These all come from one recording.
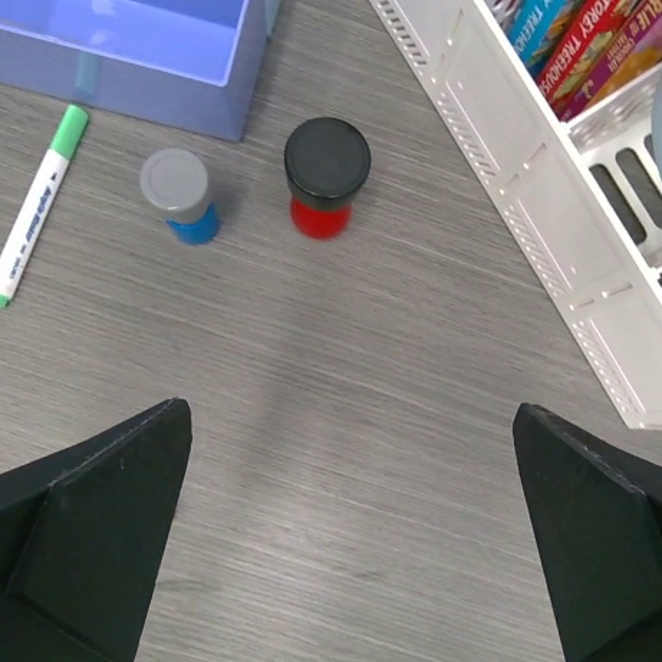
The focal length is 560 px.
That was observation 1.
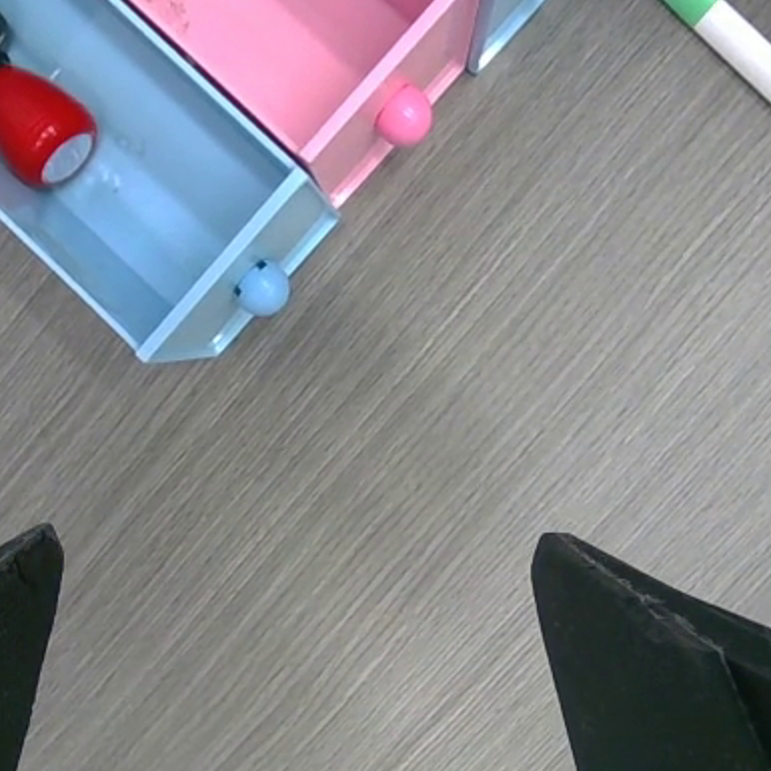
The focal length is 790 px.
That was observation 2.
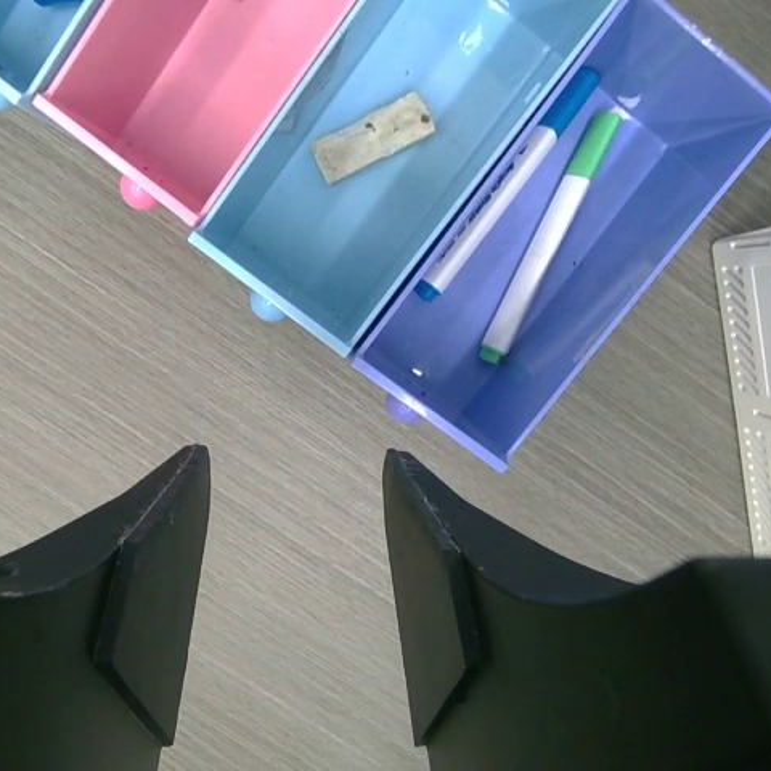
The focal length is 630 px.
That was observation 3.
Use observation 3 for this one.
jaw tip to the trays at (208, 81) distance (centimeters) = 21.8
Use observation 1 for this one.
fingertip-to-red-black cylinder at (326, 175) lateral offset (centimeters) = 1.3 to the left
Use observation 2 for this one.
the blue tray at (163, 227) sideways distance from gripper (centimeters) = 5.7 to the left
